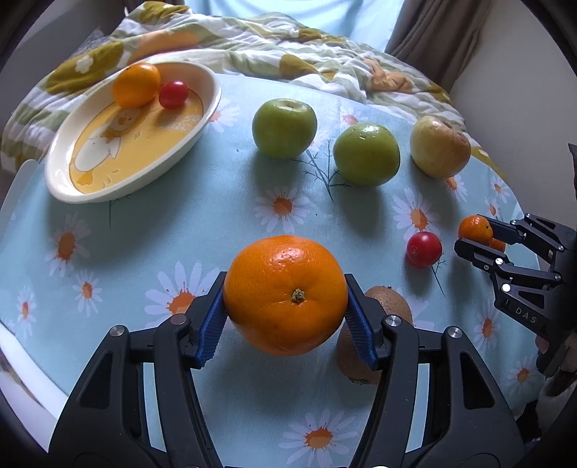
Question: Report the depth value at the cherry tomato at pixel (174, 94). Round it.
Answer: 17cm

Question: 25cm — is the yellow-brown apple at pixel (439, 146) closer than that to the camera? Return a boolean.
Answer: True

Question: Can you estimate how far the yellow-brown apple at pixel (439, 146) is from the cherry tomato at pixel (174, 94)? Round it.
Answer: 26cm

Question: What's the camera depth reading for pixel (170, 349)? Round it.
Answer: 6cm

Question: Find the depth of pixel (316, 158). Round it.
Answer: 19cm

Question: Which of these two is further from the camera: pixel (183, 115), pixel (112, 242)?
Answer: Pixel (183, 115)

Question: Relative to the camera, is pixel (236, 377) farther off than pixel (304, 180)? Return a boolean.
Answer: False

